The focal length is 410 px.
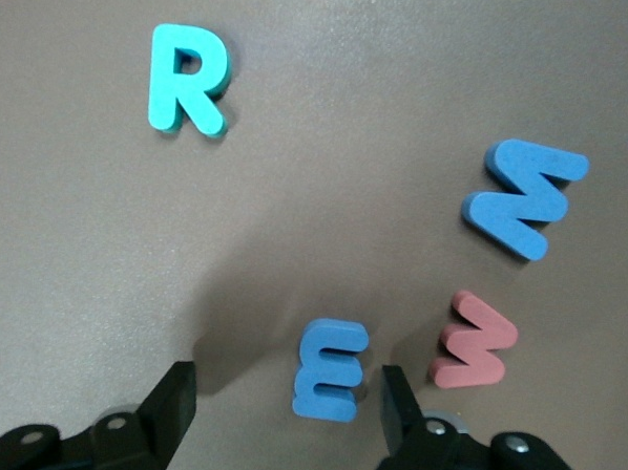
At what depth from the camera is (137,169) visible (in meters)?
0.144

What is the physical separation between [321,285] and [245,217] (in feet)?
0.122

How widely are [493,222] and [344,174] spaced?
5.3cm

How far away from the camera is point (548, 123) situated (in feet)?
0.461

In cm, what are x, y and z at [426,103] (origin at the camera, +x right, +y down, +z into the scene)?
(3.9, -4.5, 14.0)

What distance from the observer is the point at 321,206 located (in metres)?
0.145

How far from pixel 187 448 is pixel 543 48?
0.196m

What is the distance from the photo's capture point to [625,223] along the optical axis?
0.474 feet

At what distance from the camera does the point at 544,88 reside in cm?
13.9

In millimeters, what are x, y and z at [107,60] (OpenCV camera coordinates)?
(-71, -60, 140)

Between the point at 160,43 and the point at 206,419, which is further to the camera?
the point at 206,419

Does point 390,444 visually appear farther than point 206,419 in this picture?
No

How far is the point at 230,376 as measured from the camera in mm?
154

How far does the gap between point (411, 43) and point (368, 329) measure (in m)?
0.102

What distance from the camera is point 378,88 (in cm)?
14.0

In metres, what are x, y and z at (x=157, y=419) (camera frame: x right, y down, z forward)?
(-0.046, 0.054, 0.118)

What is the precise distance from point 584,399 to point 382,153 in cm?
12.1

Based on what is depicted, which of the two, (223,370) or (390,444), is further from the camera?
(223,370)

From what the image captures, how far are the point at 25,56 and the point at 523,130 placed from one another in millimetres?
174

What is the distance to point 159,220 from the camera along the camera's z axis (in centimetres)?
14.7

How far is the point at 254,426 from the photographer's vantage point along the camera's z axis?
0.157 metres
